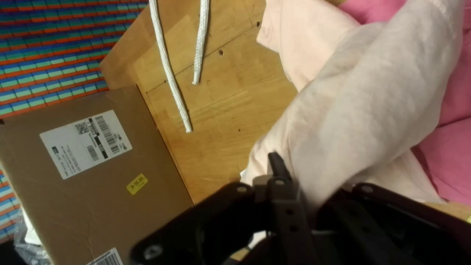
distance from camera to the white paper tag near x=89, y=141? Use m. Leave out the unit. 0.584
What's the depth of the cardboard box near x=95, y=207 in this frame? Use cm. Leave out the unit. 56.7
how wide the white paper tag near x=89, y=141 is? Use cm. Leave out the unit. 10.2
